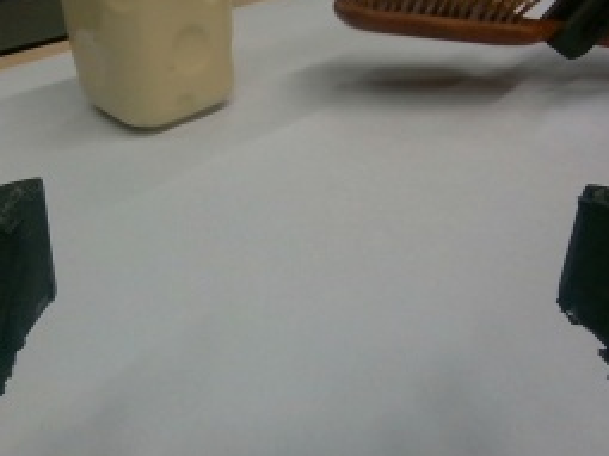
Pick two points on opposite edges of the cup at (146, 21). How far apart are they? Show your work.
Physical size ~ 9.8 cm
Endpoints: (67, 27), (231, 15)
Apparent size = sqrt((231 - 67)**2 + (27 - 15)**2) = 164 px
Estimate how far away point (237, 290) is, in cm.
20.3
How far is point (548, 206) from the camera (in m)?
0.244
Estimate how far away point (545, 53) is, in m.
0.418
